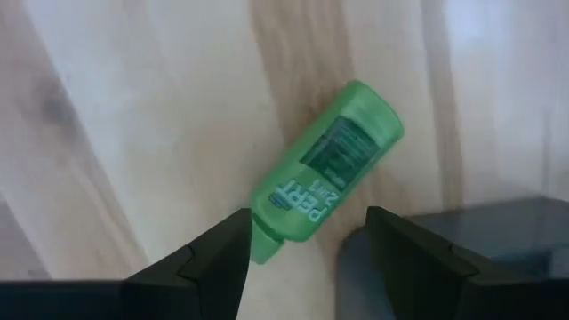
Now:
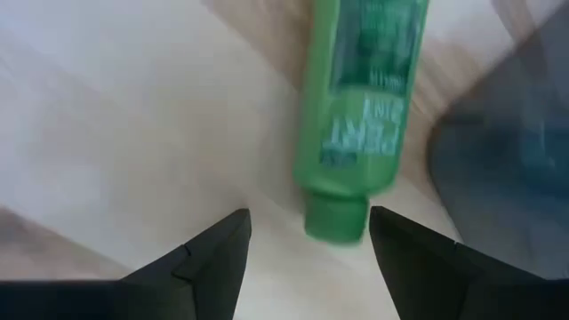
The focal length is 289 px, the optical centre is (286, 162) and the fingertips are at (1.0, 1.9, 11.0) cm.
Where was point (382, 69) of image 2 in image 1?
[336, 171]
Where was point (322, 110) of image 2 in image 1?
[289, 170]
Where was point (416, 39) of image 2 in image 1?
[367, 165]
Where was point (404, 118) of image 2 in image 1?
[334, 204]
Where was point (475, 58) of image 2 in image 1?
[410, 199]
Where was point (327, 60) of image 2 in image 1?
[310, 144]
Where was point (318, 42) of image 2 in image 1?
[312, 131]
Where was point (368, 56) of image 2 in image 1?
[333, 158]
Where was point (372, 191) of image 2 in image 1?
[287, 235]
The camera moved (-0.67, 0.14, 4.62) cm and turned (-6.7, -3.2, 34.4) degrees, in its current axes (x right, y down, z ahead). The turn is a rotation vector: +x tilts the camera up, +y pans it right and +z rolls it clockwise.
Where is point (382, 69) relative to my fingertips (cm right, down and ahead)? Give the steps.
In image 1: (336, 171)
Lens distortion: small
Corrected for the turn = (336, 171) rotated by (6.7, 3.2, -34.4) degrees = (339, 104)
Parallax in x = 339 - 382 = -43 px
Pixels from centre = 339 - 286 = 53 px
Depth = (focal length · move right - pixels from centre · move ahead) / parallax = (289 · (-0.67) - 53 · 4.62) / (-43) = (-193.63 - 244.86) / (-43) = -438.49 / (-43) = 10.2 cm
Right of the camera = (x - centre x) · depth / focal length = (382 - 286) · 10.2 / 289 = 3.4 cm
Down from the camera = (y - centre y) · depth / focal length = (69 - 162) · 10.2 / 289 = -3.3 cm
Offset = (right, down, depth) - fingertips = (3.4, -3.3, 10.2) - (1.0, 1.9, 11.0) = (2.4, -5.2, -0.8) cm
Between the fingers? no
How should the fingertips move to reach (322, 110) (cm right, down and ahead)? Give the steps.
In image 1: (289, 170)
Lens distortion: small
Corrected for the turn = (289, 170) rotated by (6.7, 3.2, -34.4) degrees = (298, 130)
Parallax in x = 298 - 322 = -24 px
Pixels from centre = 298 - 286 = 12 px
Depth = (focal length · move right - pixels from centre · move ahead) / parallax = (289 · (-0.67) - 12 · 4.62) / (-24) = (-193.63 - 55.44) / (-24) = -249.07 / (-24) = 10.4 cm
Right of the camera = (x - centre x) · depth / focal length = (322 - 286) · 10.4 / 289 = 1.3 cm
Down from the camera = (y - centre y) · depth / focal length = (110 - 162) · 10.4 / 289 = -1.9 cm
Offset = (right, down, depth) - fingertips = (1.3, -1.9, 10.4) - (1.0, 1.9, 11.0) = (0.3, -3.8, -0.6) cm
Between the fingers? no
